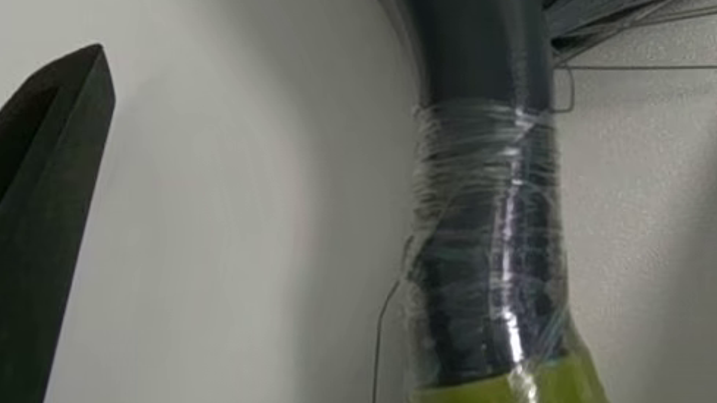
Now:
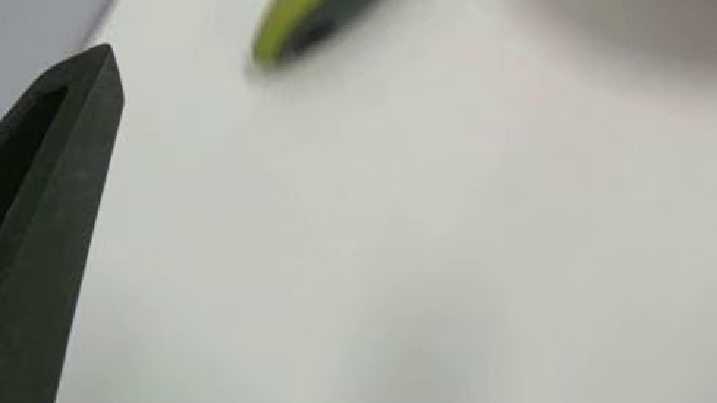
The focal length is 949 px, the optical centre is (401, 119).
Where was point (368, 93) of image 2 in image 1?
out of view
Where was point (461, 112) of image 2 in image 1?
out of view
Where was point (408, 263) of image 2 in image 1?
out of view
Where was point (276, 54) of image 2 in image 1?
out of view
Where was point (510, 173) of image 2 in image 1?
out of view
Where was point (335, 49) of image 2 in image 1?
out of view
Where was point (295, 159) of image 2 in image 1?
out of view
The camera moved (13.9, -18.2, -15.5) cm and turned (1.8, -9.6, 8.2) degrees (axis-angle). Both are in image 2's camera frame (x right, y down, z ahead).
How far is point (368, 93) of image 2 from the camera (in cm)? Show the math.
Same point in image 1: out of view, so can't triangulate
Depth: about 31.0 cm
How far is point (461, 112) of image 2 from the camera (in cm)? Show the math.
Same point in image 1: out of view, so can't triangulate
Depth: about 30.0 cm
